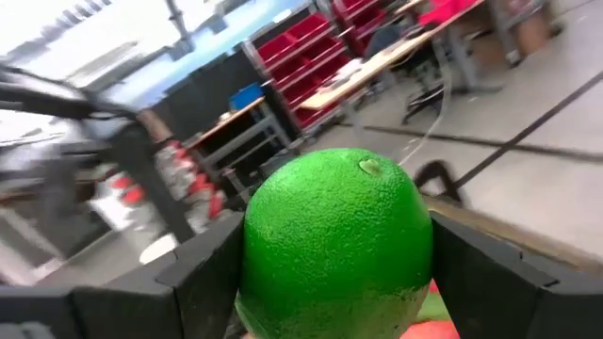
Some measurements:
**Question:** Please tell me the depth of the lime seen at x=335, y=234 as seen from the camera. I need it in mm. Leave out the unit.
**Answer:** 79

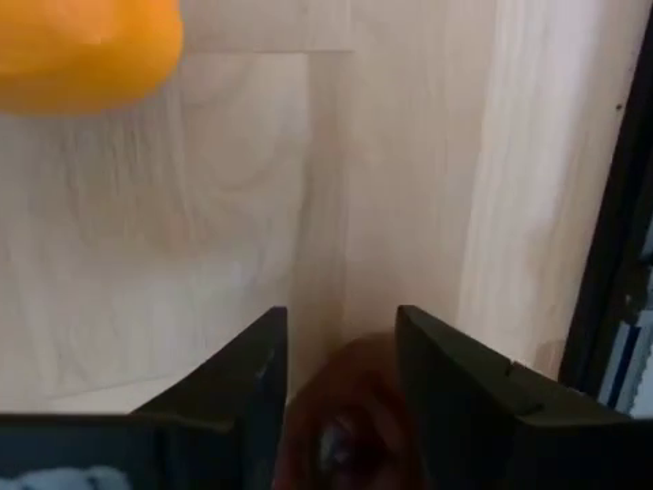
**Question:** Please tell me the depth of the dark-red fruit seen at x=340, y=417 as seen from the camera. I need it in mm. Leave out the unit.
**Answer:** 137

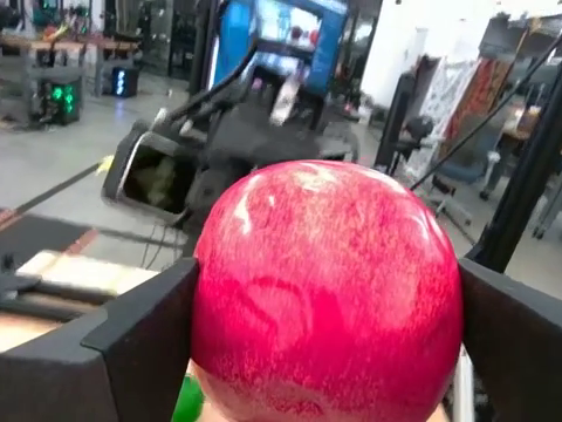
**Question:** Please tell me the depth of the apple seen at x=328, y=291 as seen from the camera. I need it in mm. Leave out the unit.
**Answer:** 81

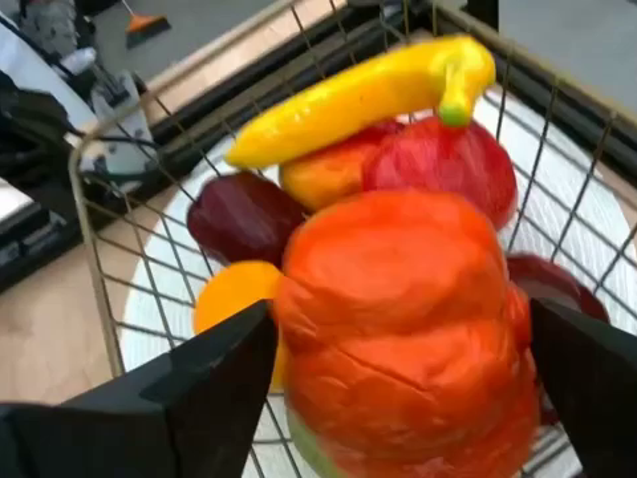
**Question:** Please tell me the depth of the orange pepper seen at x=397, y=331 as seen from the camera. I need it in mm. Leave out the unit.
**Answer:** 87

